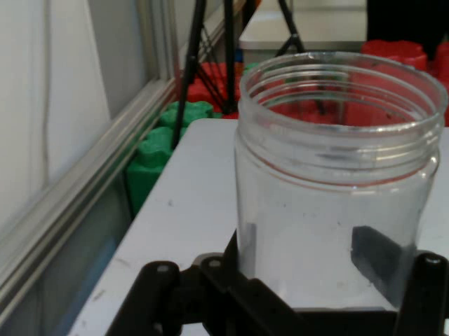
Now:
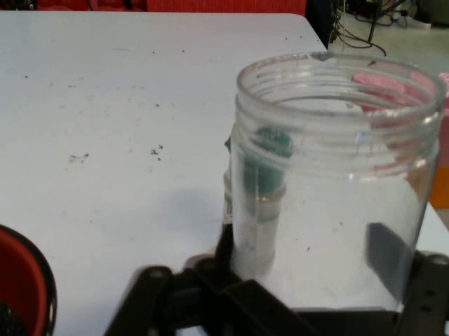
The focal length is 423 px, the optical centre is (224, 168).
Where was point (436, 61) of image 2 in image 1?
out of view
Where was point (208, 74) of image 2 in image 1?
[434, 202]
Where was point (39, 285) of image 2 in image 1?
out of view
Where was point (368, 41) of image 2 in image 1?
out of view
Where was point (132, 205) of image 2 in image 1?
out of view
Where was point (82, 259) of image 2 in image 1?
out of view
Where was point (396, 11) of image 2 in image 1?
out of view
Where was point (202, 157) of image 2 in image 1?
out of view
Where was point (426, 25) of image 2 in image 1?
out of view
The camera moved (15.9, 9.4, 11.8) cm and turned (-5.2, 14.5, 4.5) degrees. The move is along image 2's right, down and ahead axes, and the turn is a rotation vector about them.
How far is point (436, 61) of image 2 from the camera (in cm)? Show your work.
Same point in image 1: out of view, so can't triangulate
Depth ≈ 202.7 cm
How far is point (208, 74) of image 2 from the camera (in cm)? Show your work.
Same point in image 1: (434, 202)
Lens distortion: small
Corrected for the turn = (434, 202) rotated by (5.2, -14.5, -4.5) degrees = (313, 151)
Disparity in x = 313 − 208 = 105 px
Pixels from centre = 313 − 224 = 89 px
Depth = (focal length × move right − pixels from centre × move ahead) ÷ disparity = (423 × 15.9 − 89 × 11.8) ÷ 105 = (6725.7 − 1050.2) ÷ 105 = 5675.5 ÷ 105 = 54.1 cm
